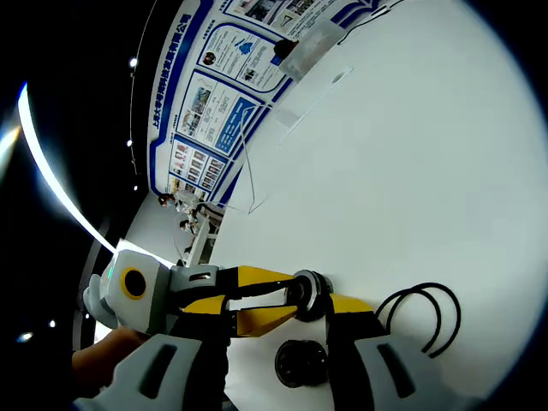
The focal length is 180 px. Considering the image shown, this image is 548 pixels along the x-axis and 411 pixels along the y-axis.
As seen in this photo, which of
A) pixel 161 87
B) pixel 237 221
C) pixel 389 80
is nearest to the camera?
pixel 389 80

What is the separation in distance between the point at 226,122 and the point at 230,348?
2598mm

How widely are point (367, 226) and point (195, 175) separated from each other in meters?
3.524

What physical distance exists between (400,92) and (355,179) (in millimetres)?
123

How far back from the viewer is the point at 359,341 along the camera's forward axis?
6.2cm

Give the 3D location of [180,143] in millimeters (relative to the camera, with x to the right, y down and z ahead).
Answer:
(-1633, -1151, 2573)

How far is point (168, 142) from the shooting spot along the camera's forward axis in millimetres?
2554

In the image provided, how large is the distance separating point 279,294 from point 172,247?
4.311m

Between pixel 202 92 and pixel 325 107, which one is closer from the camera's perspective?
pixel 325 107

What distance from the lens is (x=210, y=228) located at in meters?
2.066

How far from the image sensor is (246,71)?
1.628 metres

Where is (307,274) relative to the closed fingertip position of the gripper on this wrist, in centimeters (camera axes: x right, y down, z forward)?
(2.0, -1.3, 1.0)

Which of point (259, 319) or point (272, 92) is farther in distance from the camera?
point (272, 92)

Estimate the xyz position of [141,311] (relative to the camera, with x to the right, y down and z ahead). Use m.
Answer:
(-0.111, 0.081, 0.100)

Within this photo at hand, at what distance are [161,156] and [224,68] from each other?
2.096 metres

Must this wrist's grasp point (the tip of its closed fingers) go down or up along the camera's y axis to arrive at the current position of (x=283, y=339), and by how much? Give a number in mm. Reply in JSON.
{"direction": "down", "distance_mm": 63}

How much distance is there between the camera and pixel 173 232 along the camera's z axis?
12.344ft

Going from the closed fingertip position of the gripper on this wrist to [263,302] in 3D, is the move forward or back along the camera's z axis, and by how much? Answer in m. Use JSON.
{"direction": "forward", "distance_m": 0.084}

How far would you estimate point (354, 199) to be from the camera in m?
0.153

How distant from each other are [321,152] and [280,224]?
121 mm

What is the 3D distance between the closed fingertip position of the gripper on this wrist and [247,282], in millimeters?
32

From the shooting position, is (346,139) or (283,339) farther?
(346,139)

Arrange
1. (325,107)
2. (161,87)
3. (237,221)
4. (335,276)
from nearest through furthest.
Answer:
(335,276), (325,107), (237,221), (161,87)

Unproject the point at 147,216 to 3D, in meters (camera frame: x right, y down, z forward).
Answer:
(-3.123, 0.099, 3.553)

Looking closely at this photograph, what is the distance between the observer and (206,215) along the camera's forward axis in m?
2.135

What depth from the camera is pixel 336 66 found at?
382 mm

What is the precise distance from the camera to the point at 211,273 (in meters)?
0.154
